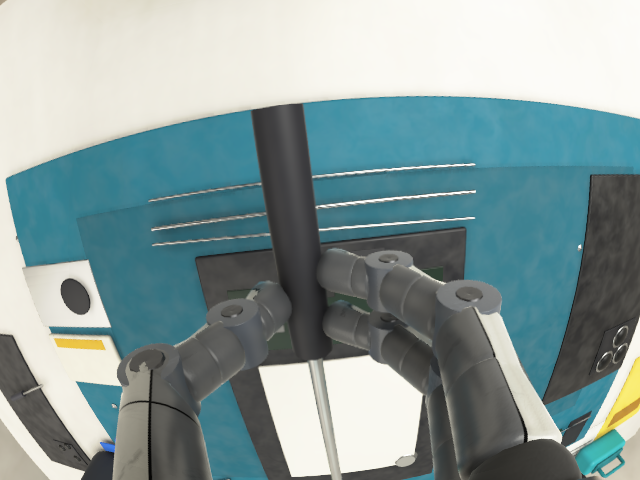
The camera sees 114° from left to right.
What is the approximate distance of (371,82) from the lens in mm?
394

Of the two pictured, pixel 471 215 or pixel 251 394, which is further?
pixel 251 394

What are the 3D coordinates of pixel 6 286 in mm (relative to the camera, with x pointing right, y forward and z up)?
(-684, 455, -101)

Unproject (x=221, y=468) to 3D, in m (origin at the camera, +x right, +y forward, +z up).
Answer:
(-0.230, 0.591, -0.534)

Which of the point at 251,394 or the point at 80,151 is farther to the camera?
the point at 251,394

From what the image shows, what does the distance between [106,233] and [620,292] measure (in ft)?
3.408

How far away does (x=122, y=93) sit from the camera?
0.376m

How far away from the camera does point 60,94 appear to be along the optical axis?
36.4cm

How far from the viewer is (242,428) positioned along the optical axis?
0.546 m

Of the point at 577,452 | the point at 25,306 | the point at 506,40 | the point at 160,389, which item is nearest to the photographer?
the point at 160,389

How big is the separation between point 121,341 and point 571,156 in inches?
33.65

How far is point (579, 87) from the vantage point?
393mm

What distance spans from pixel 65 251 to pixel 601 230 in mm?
985

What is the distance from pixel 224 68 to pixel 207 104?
55mm

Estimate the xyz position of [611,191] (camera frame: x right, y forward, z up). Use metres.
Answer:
(0.561, 0.431, 0.093)

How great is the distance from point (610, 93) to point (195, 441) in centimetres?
75.9

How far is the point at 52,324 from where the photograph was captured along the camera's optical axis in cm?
46.5

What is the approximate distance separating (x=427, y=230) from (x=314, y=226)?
0.366 m

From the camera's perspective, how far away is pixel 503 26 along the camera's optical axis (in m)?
0.366

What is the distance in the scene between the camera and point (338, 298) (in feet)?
1.495

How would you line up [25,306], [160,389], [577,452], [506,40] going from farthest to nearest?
[577,452] > [25,306] > [506,40] > [160,389]

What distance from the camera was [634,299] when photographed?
20.28 inches

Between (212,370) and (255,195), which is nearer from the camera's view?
(212,370)
